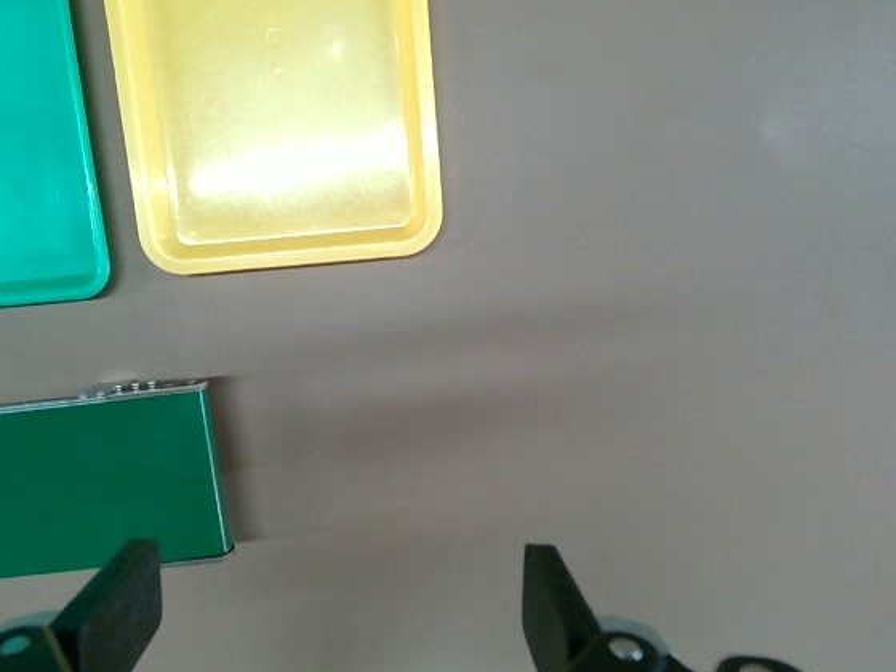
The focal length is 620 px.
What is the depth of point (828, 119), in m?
0.556
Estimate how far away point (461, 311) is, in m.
0.578
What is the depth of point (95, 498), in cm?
53.0
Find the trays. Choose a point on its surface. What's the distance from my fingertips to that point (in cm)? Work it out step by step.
Where the fingertips would meet: pixel (347, 559), depth ≈ 16.4 cm
Trays: pixel (272, 106), depth ≈ 54.5 cm
Ahead = object depth - fingertip depth = 54.5 - 16.4 = 38.1 cm
Right of the fingertips ≈ -9.1 cm
Down from the fingertips ≈ -26.0 cm
Distance = √(ahead² + right² + down²) = √(38.1² + (-9.1)² + (-26.0)²) = 47.0 cm
